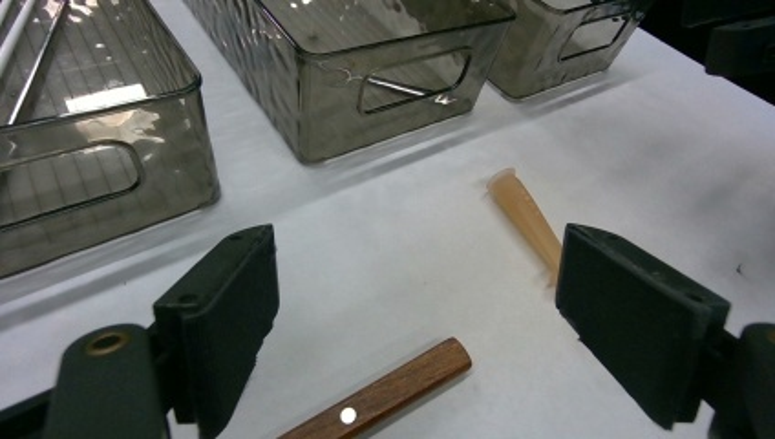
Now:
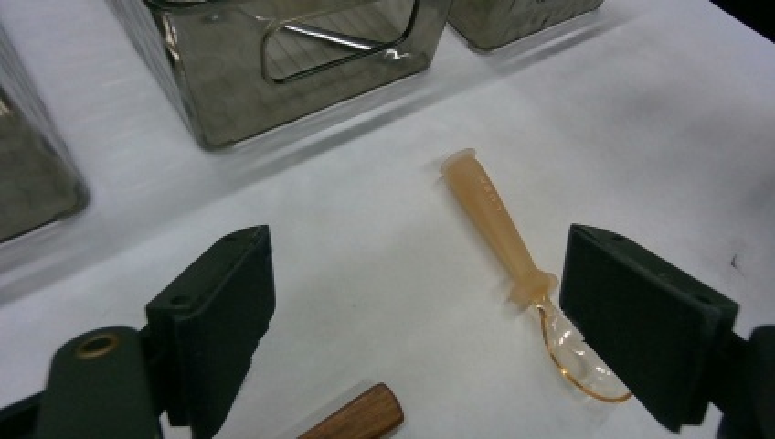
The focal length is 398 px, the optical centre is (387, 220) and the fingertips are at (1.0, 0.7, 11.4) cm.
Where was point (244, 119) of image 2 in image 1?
[334, 142]
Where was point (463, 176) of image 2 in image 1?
[506, 190]
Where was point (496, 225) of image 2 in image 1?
[535, 228]
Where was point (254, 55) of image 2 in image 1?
[355, 92]
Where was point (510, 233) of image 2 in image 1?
[548, 234]
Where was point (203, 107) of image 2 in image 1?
[313, 128]
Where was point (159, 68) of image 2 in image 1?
[278, 101]
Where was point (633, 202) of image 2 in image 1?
[648, 218]
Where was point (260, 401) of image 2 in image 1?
[355, 348]
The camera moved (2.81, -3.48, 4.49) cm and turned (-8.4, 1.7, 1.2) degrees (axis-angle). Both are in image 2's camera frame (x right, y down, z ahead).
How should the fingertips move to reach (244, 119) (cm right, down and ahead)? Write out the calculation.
Same point in image 1: (334, 142)
Lens distortion: small
Corrected for the turn = (334, 142) rotated by (8.4, -1.7, -1.2) degrees = (317, 80)
Shift in x = 317 - 244 = 73 px
Pixels from centre = 317 - 387 = -70 px
Depth = (focal length × move right - pixels from centre × move ahead) / shift = (398 × 2.81 - (-70) × 4.49) / 73 = (1118.38 - (-314.3)) / 73 = 1432.68 / 73 = 19.6 cm
Right of the camera = (x - centre x) × depth / focal length = (244 - 387) × 19.6 / 398 = -7.0 cm
Down from the camera = (y - centre y) × depth / focal length = (119 - 220) × 19.6 / 398 = -5.0 cm
Offset = (right, down, depth) - fingertips = (-7.0, -5.0, 19.6) - (1.0, 0.7, 11.4) = (-8.0, -5.7, 8.2) cm
Between the fingers? no
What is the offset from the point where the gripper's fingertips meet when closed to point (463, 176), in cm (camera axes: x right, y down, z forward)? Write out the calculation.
Same point in image 1: (506, 190)
Lens distortion: small
Corrected for the turn = (506, 190) rotated by (8.4, -1.7, -1.2) degrees = (494, 128)
Shift in y = 128 - 176 = -48 px
Pixels from centre = 128 - 220 = -92 px
Depth = (focal length × move down - pixels from centre × move ahead) / shift = (398 × (-3.48) - (-92) × 4.49) / (-48) = (-1385.04 - (-413.08)) / (-48) = -971.96 / (-48) = 20.2 cm
Right of the camera = (x - centre x) × depth / focal length = (463 - 387) × 20.2 / 398 = 3.9 cm
Down from the camera = (y - centre y) × depth / focal length = (176 - 220) × 20.2 / 398 = -2.2 cm
Offset = (right, down, depth) - fingertips = (3.9, -2.2, 20.2) - (1.0, 0.7, 11.4) = (2.9, -2.9, 8.8) cm
Between the fingers? no
